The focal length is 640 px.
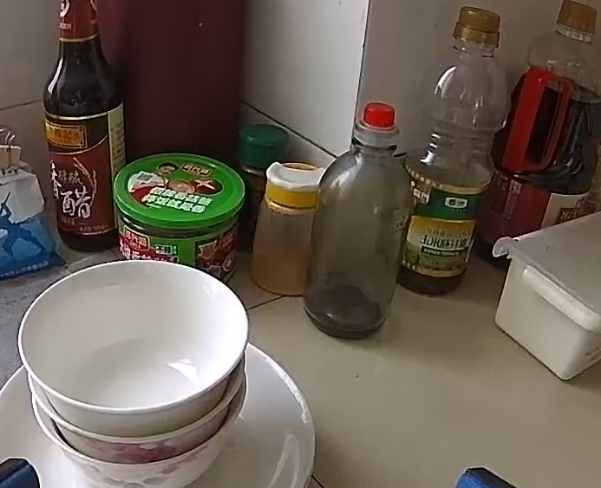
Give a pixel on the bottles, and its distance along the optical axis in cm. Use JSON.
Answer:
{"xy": [358, 219], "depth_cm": 44.0}

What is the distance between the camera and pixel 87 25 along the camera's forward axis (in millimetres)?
469

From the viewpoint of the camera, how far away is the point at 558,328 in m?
0.46

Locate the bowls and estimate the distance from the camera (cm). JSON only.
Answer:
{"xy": [133, 350], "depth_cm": 33.3}

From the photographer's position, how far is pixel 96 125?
49.4 centimetres

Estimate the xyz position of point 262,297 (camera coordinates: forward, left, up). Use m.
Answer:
(0.520, 0.031, -0.043)

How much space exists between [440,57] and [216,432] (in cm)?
34.1

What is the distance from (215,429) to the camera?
0.953 ft

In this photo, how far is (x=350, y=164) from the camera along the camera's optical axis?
1.422ft

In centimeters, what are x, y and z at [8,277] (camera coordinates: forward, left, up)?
(50.1, 24.4, -2.4)

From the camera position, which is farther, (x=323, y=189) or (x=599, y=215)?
(x=599, y=215)

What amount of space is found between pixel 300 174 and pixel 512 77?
0.720ft

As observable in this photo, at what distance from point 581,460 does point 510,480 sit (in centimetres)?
6.2

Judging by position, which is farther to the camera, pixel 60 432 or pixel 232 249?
pixel 232 249

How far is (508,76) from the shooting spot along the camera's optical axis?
542 millimetres

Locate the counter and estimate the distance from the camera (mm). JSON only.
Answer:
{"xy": [445, 383], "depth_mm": 454}

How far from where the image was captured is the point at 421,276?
536mm

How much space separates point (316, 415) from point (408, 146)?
0.751 ft

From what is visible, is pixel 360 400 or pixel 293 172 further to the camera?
pixel 293 172

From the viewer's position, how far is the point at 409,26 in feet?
1.52
